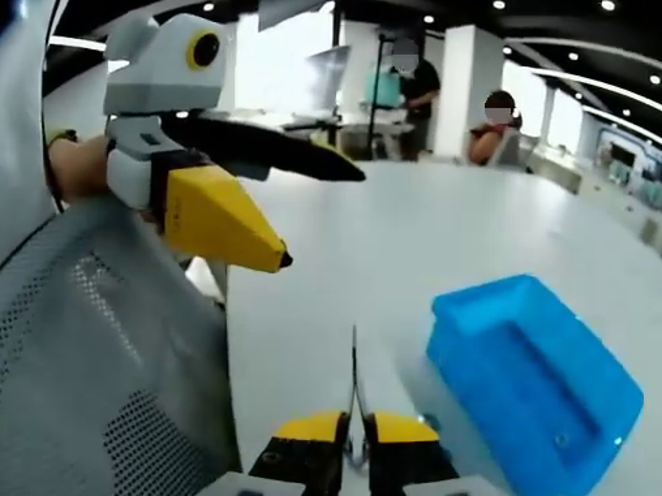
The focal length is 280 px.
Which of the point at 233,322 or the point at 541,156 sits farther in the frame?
the point at 541,156

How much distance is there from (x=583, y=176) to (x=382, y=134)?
202.4 centimetres

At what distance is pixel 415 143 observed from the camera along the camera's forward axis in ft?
7.547

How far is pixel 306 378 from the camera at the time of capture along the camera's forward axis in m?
0.188

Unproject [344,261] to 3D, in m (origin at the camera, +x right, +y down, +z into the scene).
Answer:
(0.016, 0.015, 0.323)

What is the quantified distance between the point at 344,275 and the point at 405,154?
228.4 cm

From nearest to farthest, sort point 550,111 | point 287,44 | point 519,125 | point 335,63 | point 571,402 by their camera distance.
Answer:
point 571,402, point 335,63, point 519,125, point 287,44, point 550,111

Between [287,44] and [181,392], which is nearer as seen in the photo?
[181,392]

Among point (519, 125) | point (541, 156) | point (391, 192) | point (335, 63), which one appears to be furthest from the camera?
point (541, 156)

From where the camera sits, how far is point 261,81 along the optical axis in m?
3.372

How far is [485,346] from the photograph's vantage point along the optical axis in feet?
0.667

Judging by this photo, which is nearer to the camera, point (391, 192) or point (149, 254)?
point (149, 254)

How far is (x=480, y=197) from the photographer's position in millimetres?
560

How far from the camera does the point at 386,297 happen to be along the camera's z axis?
0.268 metres

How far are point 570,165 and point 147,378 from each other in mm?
3414

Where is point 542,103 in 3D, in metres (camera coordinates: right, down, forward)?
(3.903, -2.930, 3.583)

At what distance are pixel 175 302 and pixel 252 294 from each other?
87mm

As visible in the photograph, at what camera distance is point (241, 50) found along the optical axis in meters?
3.068

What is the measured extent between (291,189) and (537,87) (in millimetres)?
5650

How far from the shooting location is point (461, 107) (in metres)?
3.043

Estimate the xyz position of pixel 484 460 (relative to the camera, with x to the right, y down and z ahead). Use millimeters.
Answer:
(98, 137, 120)

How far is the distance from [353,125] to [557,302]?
6.667 feet

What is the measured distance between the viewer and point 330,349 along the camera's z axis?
212mm
